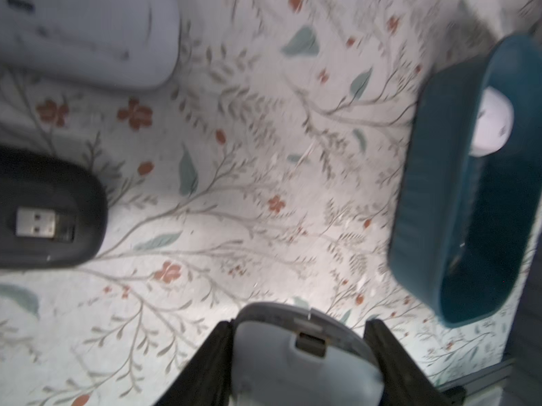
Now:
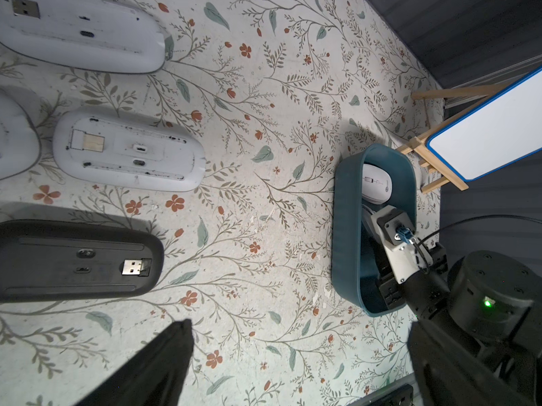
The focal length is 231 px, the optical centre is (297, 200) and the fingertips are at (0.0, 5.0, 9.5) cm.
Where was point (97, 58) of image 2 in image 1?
out of view
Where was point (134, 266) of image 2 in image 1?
[41, 222]
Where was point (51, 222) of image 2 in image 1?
out of view
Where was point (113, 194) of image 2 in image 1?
[7, 82]
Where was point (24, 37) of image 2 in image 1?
out of view
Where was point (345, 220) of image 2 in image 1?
[428, 175]
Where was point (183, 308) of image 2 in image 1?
[159, 285]
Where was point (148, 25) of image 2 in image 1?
out of view
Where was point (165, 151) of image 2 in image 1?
out of view
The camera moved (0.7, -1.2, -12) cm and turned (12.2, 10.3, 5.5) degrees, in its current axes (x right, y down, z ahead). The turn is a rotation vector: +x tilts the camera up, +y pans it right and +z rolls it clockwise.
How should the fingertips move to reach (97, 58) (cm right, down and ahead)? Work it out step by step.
Same point in image 1: out of view, so can't triangulate
Depth ≈ 18.9 cm
Right of the camera ≈ -16.4 cm
Down from the camera ≈ -11.0 cm
From the fingertips = (right, down, depth) − fingertips = (-16.4, -11.0, 18.9) − (0.0, 5.0, 9.5) = (-16.4, -16.0, 9.4) cm
Between the fingers? no
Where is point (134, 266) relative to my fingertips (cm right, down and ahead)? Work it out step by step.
Same point in image 1: (41, 222)
Lens distortion: small
With the camera's turn undone = (41, 222) rotated by (-12.2, -10.3, -5.5) degrees = (-93, 324)
Shift in x = -93 − 134 = -227 px
Pixels from centre = -93 − 297 = -390 px
Depth = (focal length × move right − pixels from centre × move ahead) / shift = (231 × 0.7 − (-390) × (-12)) / (-227) = (161.7 − 4680) / (-227) = -4518.3 / (-227) = 19.9 cm
Right of the camera ≈ -14.0 cm
Down from the camera ≈ 5.3 cm
From the fingertips = (right, down, depth) − fingertips = (-14.0, 5.3, 19.9) − (0.0, 5.0, 9.5) = (-14.0, 0.3, 10.4) cm
Between the fingers? no
